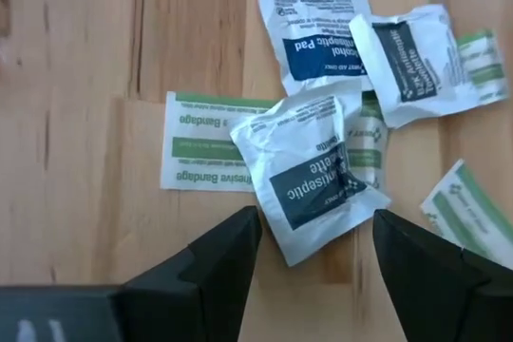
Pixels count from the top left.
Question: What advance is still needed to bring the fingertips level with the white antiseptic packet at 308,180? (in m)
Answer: 0.005 m.

